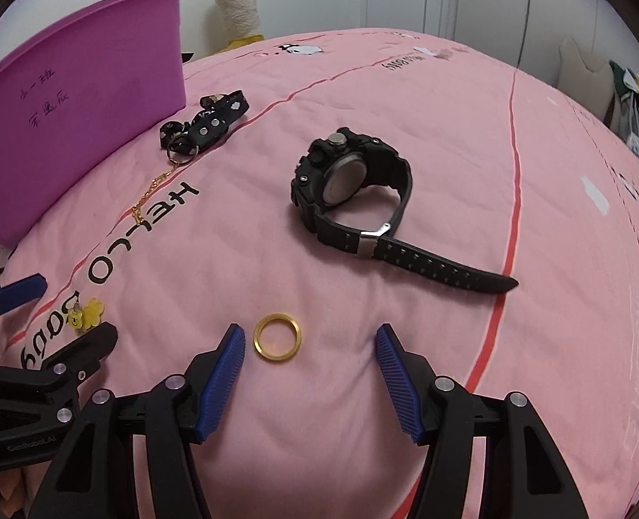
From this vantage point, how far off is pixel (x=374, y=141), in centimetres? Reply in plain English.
The camera sees pixel (x=374, y=141) at a depth of 13.7 cm.
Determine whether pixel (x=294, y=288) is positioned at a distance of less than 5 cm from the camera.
no
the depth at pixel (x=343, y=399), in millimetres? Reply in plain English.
From the lens, pixel (x=343, y=399) is about 97 mm away.
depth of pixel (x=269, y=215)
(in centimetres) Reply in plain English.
The distance between the lens and pixel (x=269, y=215) is 15.5 cm.
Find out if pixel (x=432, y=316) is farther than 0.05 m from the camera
yes
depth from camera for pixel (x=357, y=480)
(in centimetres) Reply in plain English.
Pixel (x=357, y=480) is at a depth of 7.6 cm.
